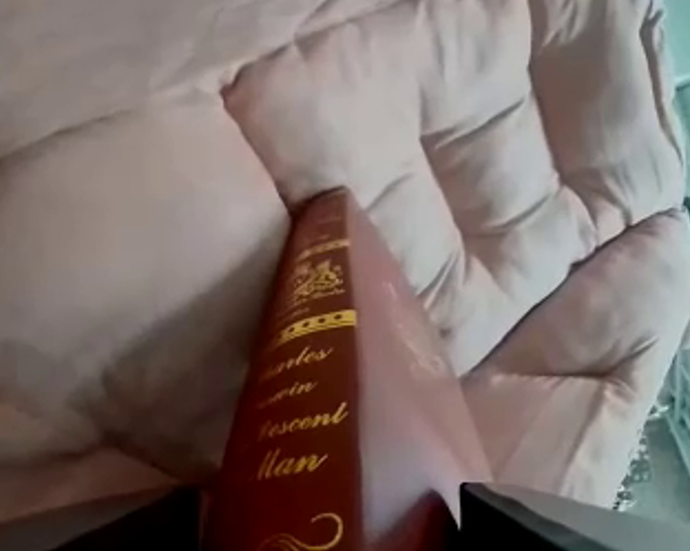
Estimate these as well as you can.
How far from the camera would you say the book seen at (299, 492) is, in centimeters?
7 centimeters
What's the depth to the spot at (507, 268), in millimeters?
319 millimeters
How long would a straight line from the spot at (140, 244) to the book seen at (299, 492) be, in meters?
0.10 meters
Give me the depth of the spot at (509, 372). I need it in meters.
0.33 meters
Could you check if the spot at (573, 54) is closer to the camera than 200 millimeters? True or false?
false
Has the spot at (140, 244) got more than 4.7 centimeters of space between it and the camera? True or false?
true
